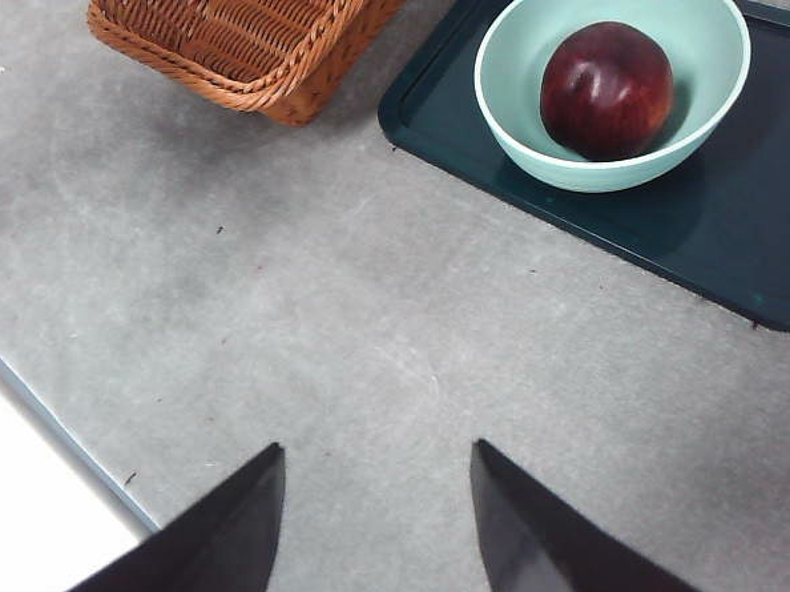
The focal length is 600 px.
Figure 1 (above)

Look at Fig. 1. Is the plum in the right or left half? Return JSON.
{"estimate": "right"}

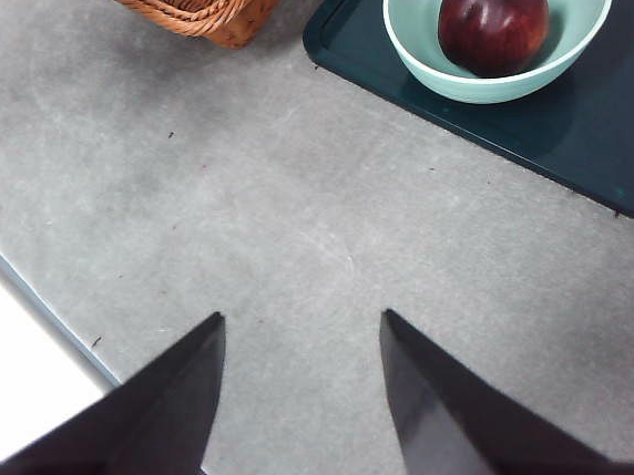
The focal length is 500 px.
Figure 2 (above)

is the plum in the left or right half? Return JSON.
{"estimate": "right"}

